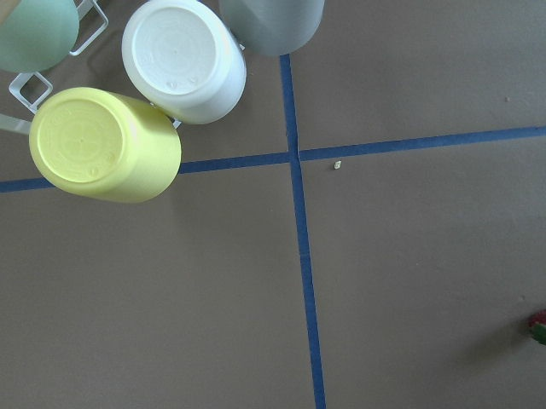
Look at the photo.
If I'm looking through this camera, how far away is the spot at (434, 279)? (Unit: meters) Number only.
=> 0.376
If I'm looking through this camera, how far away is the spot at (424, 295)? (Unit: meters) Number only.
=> 0.376
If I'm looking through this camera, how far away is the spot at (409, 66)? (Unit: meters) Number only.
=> 0.365
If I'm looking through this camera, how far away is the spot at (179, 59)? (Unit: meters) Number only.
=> 0.206
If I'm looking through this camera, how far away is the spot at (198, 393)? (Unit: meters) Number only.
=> 0.372
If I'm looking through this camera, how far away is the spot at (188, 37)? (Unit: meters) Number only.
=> 0.204
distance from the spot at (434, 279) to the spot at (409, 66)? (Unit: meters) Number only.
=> 0.201
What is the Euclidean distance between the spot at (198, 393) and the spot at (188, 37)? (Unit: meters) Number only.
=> 0.313
